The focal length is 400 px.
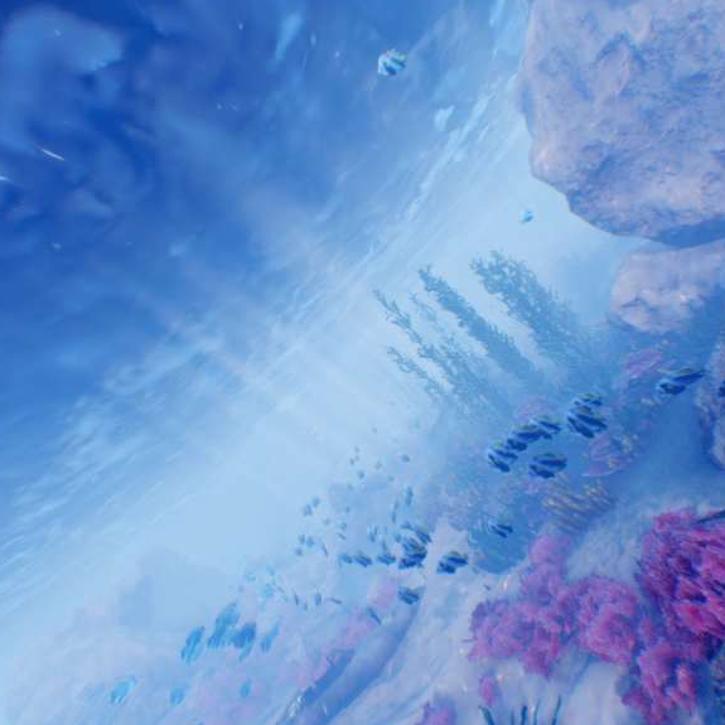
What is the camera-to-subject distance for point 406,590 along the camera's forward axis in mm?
8668

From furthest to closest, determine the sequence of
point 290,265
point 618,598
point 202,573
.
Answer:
point 202,573 → point 290,265 → point 618,598

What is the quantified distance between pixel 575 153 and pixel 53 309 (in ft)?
47.8

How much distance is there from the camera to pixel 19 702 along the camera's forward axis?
23816 mm

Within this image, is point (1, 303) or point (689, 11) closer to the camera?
point (1, 303)

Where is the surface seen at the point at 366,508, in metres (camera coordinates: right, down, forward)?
(0.17, 9.85, 27.58)

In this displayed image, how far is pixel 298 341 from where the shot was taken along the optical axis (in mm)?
31156

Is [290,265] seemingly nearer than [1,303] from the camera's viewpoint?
No

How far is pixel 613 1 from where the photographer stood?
10.4 metres

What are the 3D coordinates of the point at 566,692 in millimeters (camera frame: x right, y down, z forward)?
(3278, 5327, 6802)

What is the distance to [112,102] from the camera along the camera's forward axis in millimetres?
6986

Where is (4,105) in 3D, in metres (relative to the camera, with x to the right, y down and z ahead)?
(-5.44, -3.91, 5.80)

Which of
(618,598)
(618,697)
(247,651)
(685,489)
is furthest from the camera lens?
(247,651)

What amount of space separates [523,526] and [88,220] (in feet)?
45.4

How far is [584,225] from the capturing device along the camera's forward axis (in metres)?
38.0

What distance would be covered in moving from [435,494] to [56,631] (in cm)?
2724

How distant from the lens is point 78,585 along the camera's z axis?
40371 mm

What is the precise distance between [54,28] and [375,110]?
1045 centimetres

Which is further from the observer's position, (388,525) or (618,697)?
(388,525)

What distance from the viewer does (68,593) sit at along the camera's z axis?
129 ft

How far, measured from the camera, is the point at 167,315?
13.9 metres

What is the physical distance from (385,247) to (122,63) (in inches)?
933

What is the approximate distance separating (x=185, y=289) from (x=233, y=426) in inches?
1047
